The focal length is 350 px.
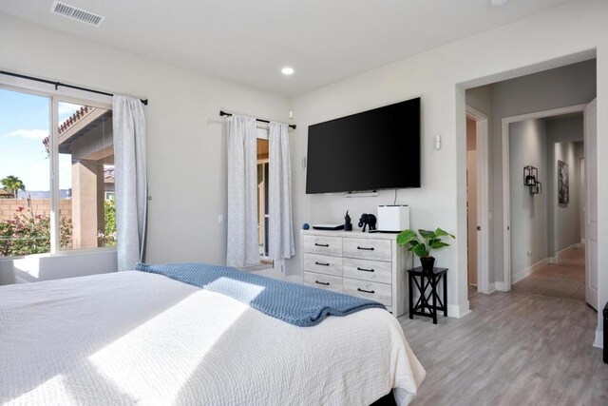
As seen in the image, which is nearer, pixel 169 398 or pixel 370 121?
pixel 169 398

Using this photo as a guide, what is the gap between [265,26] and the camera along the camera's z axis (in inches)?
124

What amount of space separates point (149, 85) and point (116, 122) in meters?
0.60

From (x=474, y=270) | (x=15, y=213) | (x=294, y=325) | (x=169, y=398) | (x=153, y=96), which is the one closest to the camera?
(x=169, y=398)

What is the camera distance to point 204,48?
140 inches

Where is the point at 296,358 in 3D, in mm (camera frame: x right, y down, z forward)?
(-23, 508, 1137)

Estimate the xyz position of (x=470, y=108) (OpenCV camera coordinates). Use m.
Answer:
(2.02, -1.14, 4.22)

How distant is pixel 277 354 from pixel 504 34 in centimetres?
346

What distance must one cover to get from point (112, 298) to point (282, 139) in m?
3.46

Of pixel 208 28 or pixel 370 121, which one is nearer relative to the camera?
pixel 208 28

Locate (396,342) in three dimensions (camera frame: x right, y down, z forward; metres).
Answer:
(0.40, 0.60, 1.49)

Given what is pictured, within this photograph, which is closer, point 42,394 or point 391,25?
point 42,394

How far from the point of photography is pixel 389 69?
13.3 ft

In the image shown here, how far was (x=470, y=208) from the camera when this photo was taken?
4820mm

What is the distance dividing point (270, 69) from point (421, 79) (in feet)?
5.67

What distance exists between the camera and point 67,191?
328cm

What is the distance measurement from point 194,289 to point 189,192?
2.25m

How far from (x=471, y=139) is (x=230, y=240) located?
3634 millimetres

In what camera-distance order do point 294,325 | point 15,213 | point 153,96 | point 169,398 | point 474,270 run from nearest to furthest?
point 169,398
point 294,325
point 15,213
point 153,96
point 474,270

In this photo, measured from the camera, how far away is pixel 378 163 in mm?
3973

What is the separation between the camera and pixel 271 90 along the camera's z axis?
486 cm

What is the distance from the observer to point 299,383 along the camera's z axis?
1.10 meters

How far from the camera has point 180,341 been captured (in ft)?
3.89
